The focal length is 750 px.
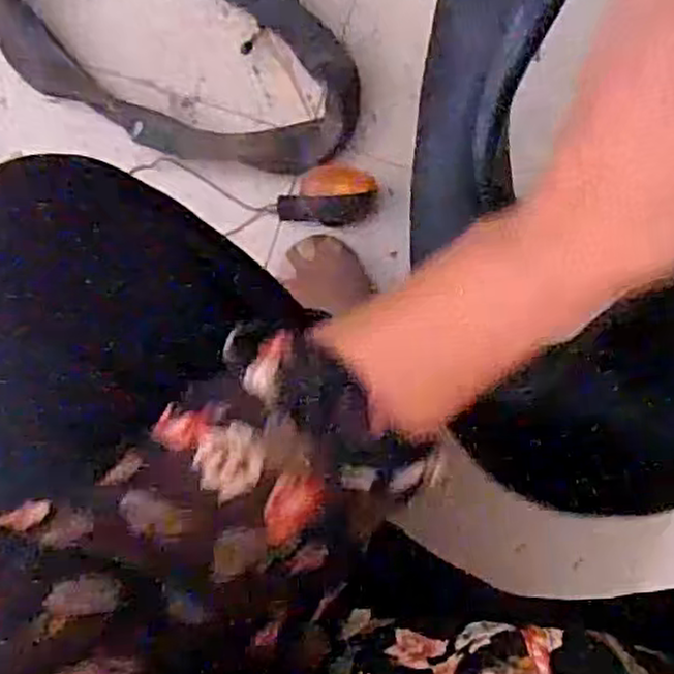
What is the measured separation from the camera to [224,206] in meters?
0.760

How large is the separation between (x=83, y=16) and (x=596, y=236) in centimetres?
70.2

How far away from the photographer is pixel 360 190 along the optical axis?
0.730 meters

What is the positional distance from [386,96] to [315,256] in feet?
0.584

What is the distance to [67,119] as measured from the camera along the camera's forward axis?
0.805 metres

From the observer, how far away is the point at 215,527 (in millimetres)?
267

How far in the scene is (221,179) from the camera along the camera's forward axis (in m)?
0.769

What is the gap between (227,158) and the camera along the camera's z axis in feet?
2.534

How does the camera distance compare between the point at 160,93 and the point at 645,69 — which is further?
the point at 160,93

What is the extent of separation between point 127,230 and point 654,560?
41.7 cm

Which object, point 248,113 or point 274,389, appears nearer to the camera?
point 274,389

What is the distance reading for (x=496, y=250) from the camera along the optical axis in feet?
0.875

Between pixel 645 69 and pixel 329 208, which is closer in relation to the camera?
pixel 645 69

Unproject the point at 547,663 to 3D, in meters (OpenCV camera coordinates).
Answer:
(0.074, 0.114, 0.260)

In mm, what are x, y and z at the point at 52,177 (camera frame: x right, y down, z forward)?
(-139, -78, 374)

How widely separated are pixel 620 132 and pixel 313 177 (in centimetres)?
52.6

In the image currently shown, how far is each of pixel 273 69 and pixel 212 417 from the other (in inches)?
22.63

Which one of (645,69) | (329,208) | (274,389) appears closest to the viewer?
(645,69)

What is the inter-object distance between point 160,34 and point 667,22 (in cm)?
65.7

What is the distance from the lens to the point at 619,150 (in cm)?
24.5

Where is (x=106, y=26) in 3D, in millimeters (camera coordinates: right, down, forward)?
(-236, -319, 786)

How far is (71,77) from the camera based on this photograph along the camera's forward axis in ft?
2.550

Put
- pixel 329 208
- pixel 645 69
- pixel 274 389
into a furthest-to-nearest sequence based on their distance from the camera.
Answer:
1. pixel 329 208
2. pixel 274 389
3. pixel 645 69
